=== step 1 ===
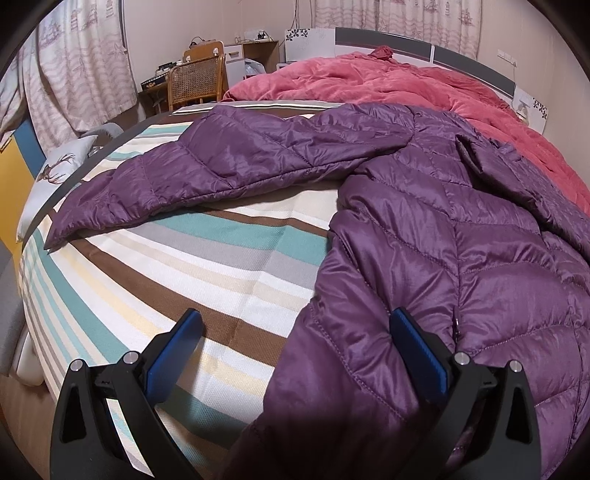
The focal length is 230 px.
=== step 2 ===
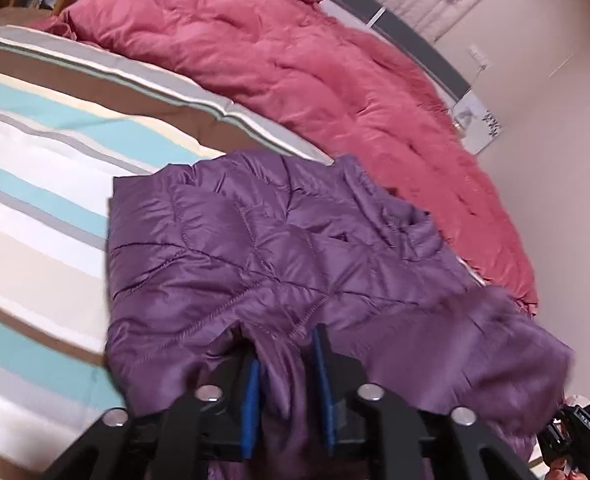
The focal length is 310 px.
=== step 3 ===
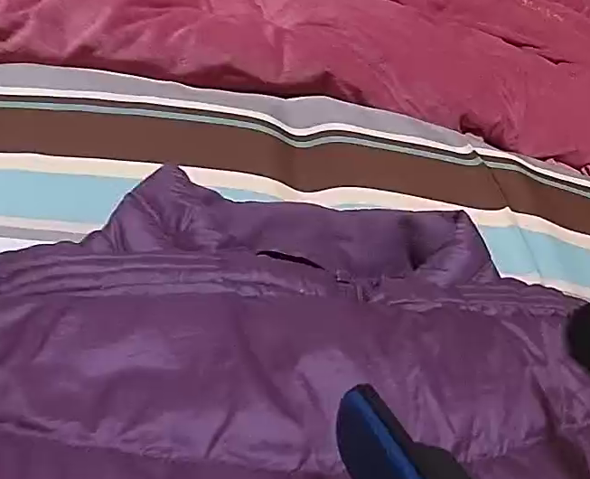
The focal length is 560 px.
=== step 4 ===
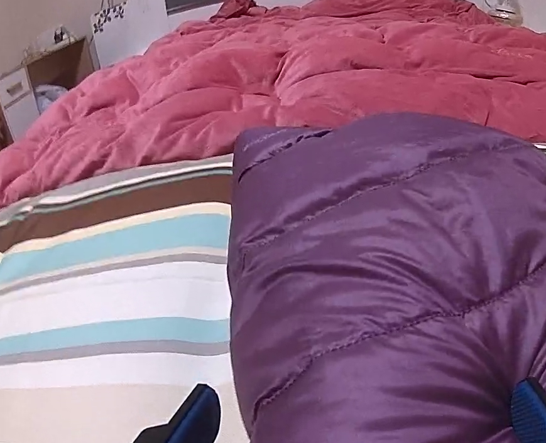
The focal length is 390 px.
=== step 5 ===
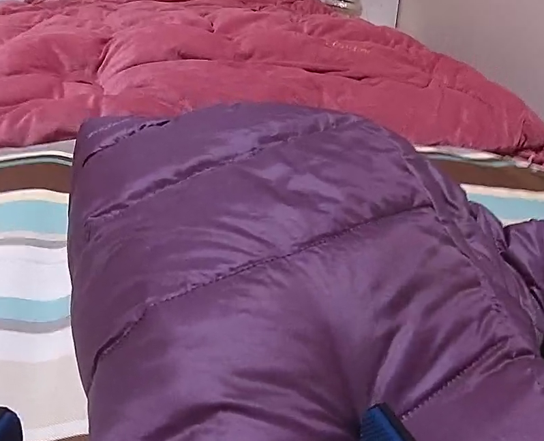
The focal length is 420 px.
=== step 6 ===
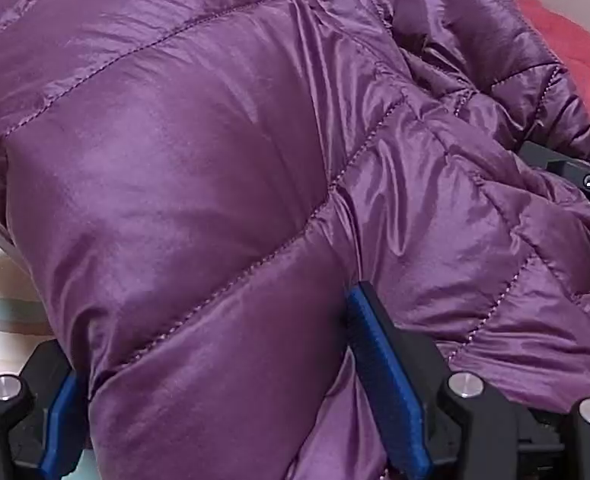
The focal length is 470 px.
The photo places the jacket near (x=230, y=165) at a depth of four inches.
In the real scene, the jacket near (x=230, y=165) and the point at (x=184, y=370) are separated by two inches, point to point.
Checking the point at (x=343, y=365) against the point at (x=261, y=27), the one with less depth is the point at (x=343, y=365).
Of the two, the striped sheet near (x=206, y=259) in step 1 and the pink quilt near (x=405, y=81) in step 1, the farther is the pink quilt.
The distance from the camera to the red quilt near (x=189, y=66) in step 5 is twenty-nine inches.
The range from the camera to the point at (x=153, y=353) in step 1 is three inches.
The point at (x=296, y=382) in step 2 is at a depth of four inches.
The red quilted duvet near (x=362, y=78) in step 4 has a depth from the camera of twenty-seven inches.
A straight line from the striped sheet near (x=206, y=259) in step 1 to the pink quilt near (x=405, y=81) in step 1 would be twenty-nine inches long.
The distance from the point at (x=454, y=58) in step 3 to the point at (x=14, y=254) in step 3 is twenty-one inches.
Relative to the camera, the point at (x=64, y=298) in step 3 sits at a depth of seven inches.
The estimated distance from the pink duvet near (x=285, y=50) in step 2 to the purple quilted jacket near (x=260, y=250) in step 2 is twenty-four inches.
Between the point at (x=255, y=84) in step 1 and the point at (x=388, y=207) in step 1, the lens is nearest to the point at (x=388, y=207) in step 1.
